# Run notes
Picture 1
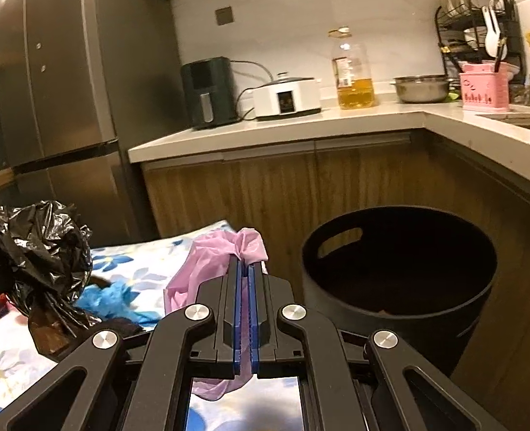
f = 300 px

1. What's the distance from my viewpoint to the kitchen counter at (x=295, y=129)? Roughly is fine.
826 mm
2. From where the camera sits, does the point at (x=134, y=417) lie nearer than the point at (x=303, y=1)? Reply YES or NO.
YES
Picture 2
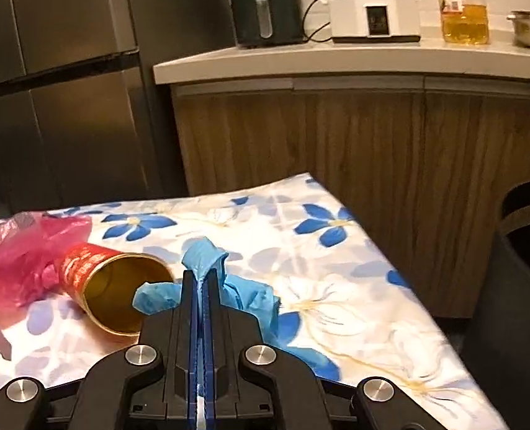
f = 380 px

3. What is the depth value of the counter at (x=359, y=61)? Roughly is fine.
728 mm
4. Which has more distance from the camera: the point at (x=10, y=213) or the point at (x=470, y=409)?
the point at (x=10, y=213)
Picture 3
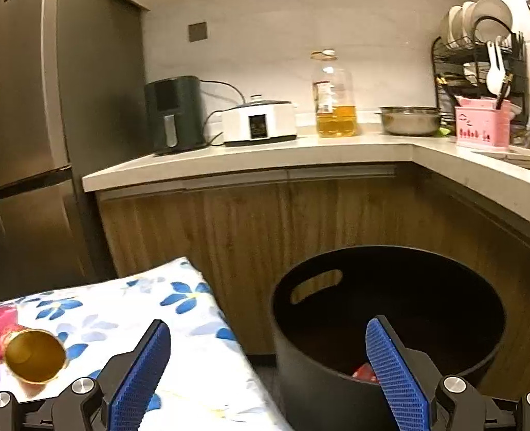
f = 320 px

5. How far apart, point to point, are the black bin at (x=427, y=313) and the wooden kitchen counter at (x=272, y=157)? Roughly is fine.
578 mm
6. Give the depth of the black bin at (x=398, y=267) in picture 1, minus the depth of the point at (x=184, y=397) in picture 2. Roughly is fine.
333 mm
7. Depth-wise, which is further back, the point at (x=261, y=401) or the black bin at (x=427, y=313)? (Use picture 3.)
the black bin at (x=427, y=313)
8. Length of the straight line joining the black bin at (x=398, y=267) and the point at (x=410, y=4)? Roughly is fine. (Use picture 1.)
1326 mm
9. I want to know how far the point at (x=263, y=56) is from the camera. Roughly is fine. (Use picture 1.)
1255 mm
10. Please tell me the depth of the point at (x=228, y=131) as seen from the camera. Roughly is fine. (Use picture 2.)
914 mm
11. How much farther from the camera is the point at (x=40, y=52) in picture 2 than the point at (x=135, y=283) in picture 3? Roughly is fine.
259 mm
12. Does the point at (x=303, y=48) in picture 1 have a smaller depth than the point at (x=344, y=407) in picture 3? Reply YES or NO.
NO
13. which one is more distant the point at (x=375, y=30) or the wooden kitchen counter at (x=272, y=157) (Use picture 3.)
the point at (x=375, y=30)
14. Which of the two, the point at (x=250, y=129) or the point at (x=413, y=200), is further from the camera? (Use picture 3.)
the point at (x=250, y=129)
